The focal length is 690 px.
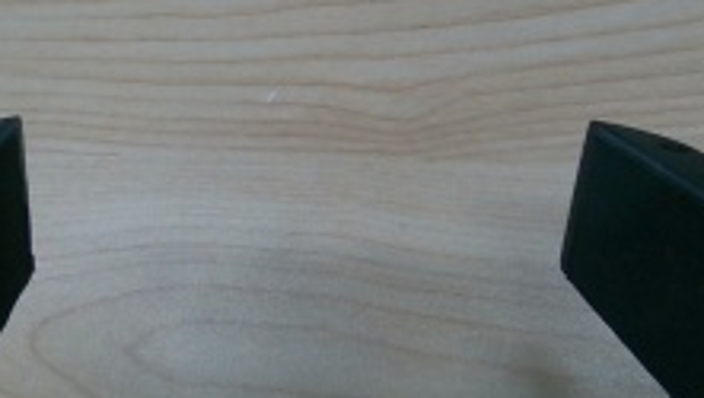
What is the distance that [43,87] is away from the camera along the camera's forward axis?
0.168 m

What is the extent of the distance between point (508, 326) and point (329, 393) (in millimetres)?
32

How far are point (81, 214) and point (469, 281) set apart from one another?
8.1 cm

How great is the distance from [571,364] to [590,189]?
0.120 ft

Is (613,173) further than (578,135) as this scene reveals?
No

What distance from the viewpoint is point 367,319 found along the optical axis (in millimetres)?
127

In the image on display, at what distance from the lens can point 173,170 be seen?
0.149 meters

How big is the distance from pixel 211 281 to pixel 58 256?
3.5cm

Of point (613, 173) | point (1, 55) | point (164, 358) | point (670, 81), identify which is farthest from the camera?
point (1, 55)

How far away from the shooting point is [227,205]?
0.143 meters

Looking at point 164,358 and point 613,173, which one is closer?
point 613,173

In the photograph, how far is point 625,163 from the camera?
90mm

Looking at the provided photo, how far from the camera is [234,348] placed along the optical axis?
125mm

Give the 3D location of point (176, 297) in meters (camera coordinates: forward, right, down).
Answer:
(0.132, -0.034, 0.019)

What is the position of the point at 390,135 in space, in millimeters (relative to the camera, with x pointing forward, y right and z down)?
(149, 7, -14)

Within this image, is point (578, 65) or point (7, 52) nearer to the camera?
point (578, 65)

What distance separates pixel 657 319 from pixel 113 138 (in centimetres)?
11.6

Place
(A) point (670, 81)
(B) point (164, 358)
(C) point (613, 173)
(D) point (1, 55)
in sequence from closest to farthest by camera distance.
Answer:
(C) point (613, 173) < (B) point (164, 358) < (A) point (670, 81) < (D) point (1, 55)

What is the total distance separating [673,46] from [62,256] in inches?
5.33

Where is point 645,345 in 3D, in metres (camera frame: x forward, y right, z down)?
(0.090, 0.033, 0.017)

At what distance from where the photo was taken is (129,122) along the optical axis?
158 mm

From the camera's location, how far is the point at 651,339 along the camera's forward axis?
8.9 cm

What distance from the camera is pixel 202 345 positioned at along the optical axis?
4.96 inches
